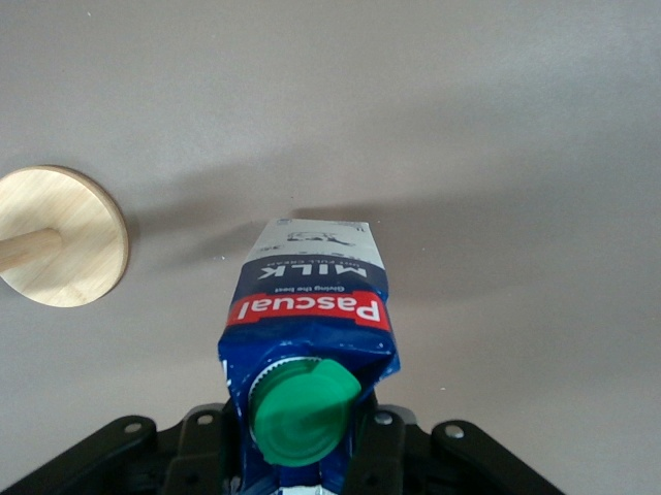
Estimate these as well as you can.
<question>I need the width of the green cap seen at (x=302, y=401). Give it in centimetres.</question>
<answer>3.0 centimetres</answer>
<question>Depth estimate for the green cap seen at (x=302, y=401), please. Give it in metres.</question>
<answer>0.118 metres</answer>
